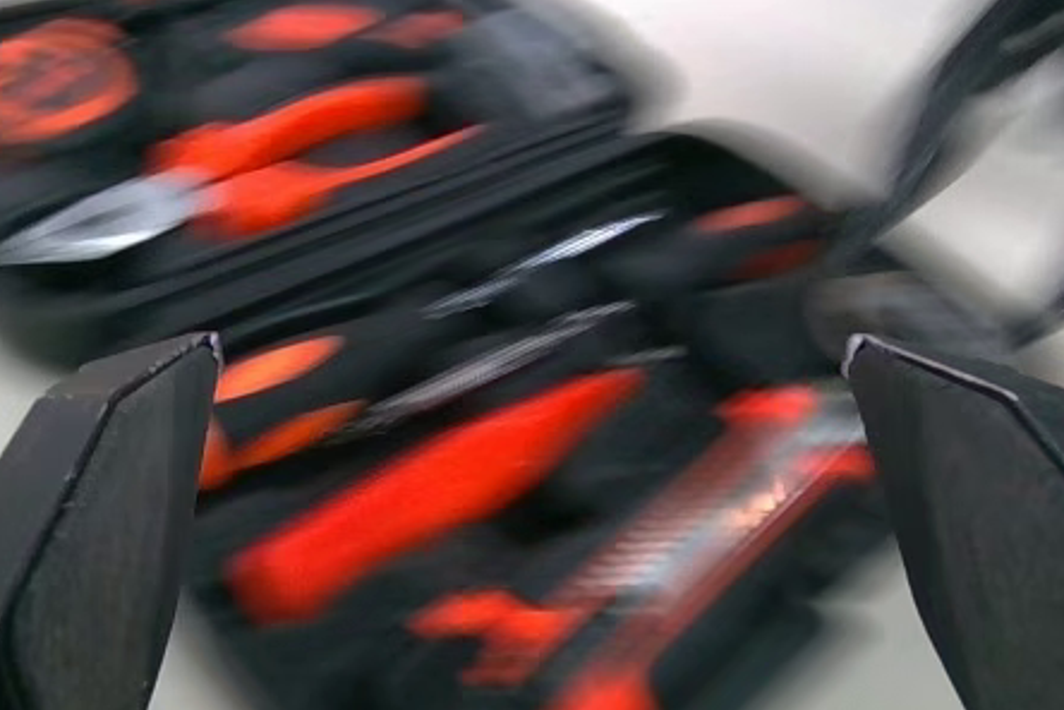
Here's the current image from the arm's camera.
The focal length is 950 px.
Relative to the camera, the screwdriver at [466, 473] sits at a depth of 20.2cm.
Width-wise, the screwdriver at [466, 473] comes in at 1.9cm.
